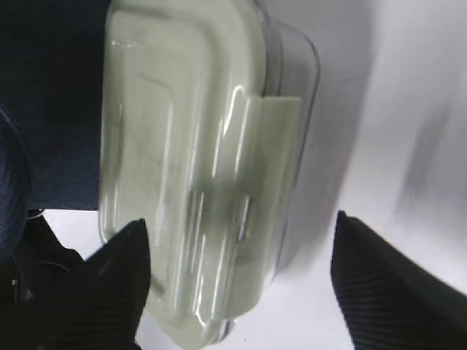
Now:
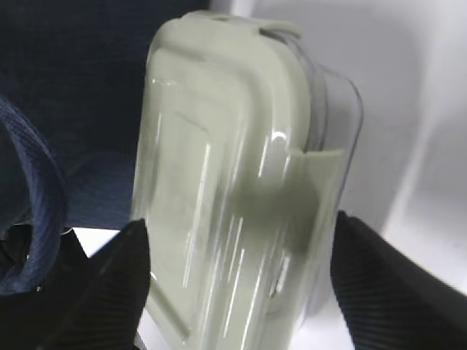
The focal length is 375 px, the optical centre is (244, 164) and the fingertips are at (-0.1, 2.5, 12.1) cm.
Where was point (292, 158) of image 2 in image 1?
[250, 103]
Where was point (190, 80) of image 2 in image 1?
[150, 39]
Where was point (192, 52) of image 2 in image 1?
[151, 10]
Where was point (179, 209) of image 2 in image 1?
[147, 171]
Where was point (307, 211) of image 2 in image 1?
[269, 156]
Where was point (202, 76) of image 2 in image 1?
[164, 34]
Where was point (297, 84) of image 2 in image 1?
[252, 30]
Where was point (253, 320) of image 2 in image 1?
[224, 268]
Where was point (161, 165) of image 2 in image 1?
[126, 129]
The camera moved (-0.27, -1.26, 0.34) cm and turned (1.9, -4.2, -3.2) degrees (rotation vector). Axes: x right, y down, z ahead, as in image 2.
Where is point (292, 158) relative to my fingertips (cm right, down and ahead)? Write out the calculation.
Match in image 1: (250, 103)
Lens distortion: small
Corrected for the turn = (250, 103) rotated by (-1.9, 4.2, 3.2) degrees = (281, 117)
Parallax in y = 117 − 158 = -41 px
Pixels from centre = 117 − 164 = -47 px
Depth = (focal length × move down − pixels from centre × move ahead) / parallax = (375 × (-1.26) − (-47) × 0.34) / (-41) = (-472.5 − (-15.98)) / (-41) = -456.52 / (-41) = 11.1 cm
Right of the camera = (x − centre x) × depth / focal length = (292 − 244) × 11.1 / 375 = 1.4 cm
Down from the camera = (y − centre y) × depth / focal length = (158 − 164) × 11.1 / 375 = -0.2 cm
Offset = (right, down, depth) − fingertips = (1.4, -0.2, 11.1) − (-0.1, 2.5, 12.1) = (1.5, -2.7, -1.0) cm
Is that point where the fingertips would close? no
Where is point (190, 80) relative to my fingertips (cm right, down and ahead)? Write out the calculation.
Match in image 1: (150, 39)
Lens distortion: small
Corrected for the turn = (150, 39) rotated by (-1.9, 4.2, 3.2) degrees = (186, 50)
Parallax in y = 50 − 80 = -30 px
Pixels from centre = 50 − 164 = -114 px
Depth = (focal length × move down − pixels from centre × move ahead) / parallax = (375 × (-1.26) − (-114) × 0.34) / (-30) = (-472.5 − (-38.76)) / (-30) = -433.74 / (-30) = 14.5 cm
Right of the camera = (x − centre x) × depth / focal length = (190 − 244) × 14.5 / 375 = -2.1 cm
Down from the camera = (y − centre y) × depth / focal length = (80 − 164) × 14.5 / 375 = -3.2 cm
Offset = (right, down, depth) − fingertips = (-2.1, -3.2, 14.5) − (-0.1, 2.5, 12.1) = (-2.0, -5.7, 2.4) cm
Is that point where the fingertips would close? no
